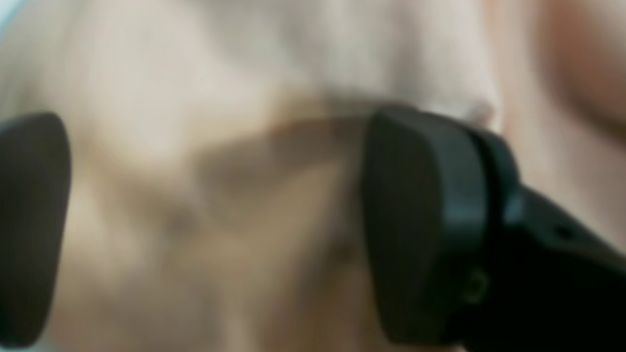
Operator: Is the point at (x=346, y=163) less than 200 mm out from the lens? Answer yes or no.
Robot: Yes
Operator: How far does the point at (x=258, y=153) lie from the point of view of this shot?
Robot: 106 mm
Operator: If I'm looking through this camera, how far away is the point at (x=507, y=229)?
Robot: 79 mm
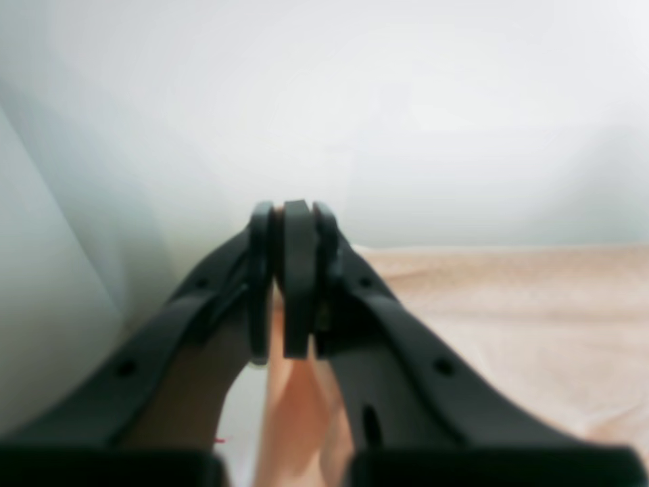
Operator: Is the point at (x=473, y=88) less than 900 mm out from the lens? Answer yes or no.
Robot: Yes
Operator: How far does the point at (x=376, y=372) lie from the point of view of this shot?
Robot: 77 mm
Operator: If I'm looking through this camera, how far away is the point at (x=108, y=72)?
Robot: 519 mm
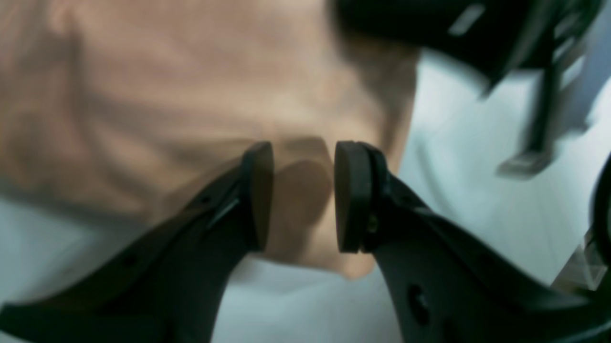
Operator: Is the point at (x=338, y=262) less than 400 mm out from the lens? Answer yes or no.
Robot: Yes
Operator: How far does the point at (x=327, y=293) lie from the point of view of this shot?
Robot: 152 mm
Operator: If I'm looking through this camera, how far away is the point at (x=36, y=251)?
Robot: 120 mm
